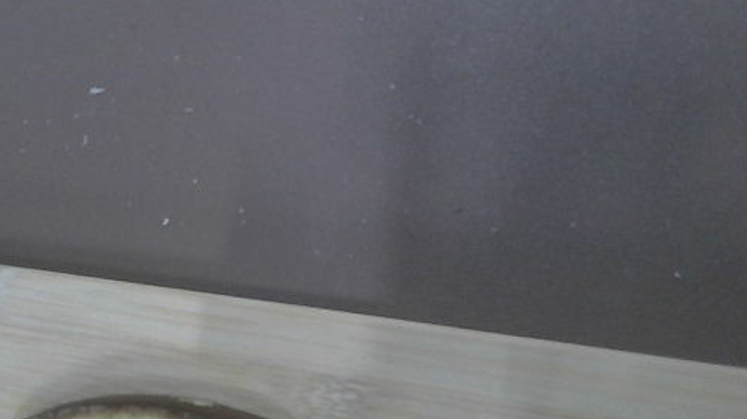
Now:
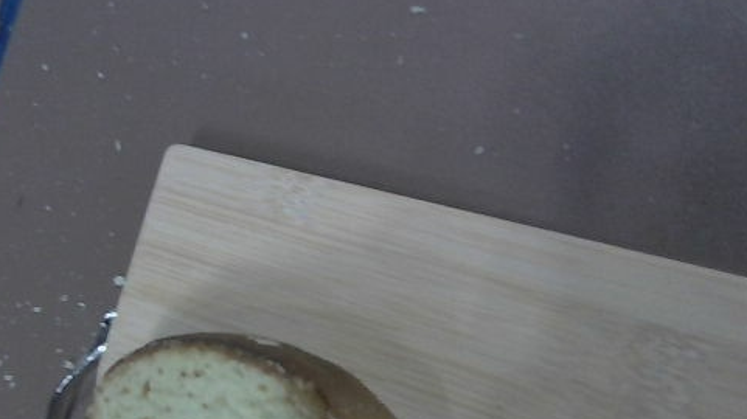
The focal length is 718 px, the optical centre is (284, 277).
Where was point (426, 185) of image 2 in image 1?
[120, 261]
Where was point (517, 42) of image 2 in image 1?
[188, 115]
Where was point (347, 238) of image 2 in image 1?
[39, 326]
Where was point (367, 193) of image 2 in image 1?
[54, 278]
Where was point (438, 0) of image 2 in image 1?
[114, 80]
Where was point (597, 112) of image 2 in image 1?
[262, 176]
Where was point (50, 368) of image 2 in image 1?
out of view
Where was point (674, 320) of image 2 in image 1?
[335, 367]
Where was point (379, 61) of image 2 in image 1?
[66, 143]
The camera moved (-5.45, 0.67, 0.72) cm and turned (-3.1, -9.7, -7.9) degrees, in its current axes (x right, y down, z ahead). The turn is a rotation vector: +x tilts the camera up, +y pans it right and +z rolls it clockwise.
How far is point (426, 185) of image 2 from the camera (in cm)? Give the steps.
Same point in image 1: (120, 261)
Lens distortion: small
Corrected for the turn = (120, 261) rotated by (3.1, 9.7, 7.9) degrees = (250, 209)
Parallax in x = 250 − 426 = -176 px
Pixels from centre = 250 − 284 = -34 px
Depth = (focal length × move right − pixels from centre × move ahead) ÷ parallax = (718 × (-5.45) − (-34) × 0.72) ÷ (-176) = (-3913.1 − (-24.48)) ÷ (-176) = -3888.62 ÷ (-176) = 22.1 cm
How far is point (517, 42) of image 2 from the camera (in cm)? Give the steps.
Same point in image 1: (188, 115)
Lens distortion: small
Corrected for the turn = (188, 115) rotated by (3.1, 9.7, 7.9) degrees = (335, 71)
Parallax in x = 335 − 517 = -182 px
Pixels from centre = 335 − 284 = 51 px
Depth = (focal length × move right − pixels from centre × move ahead) ÷ parallax = (718 × (-5.45) − 51 × 0.72) ÷ (-182) = (-3913.1 − 36.72) ÷ (-182) = -3949.82 ÷ (-182) = 21.7 cm
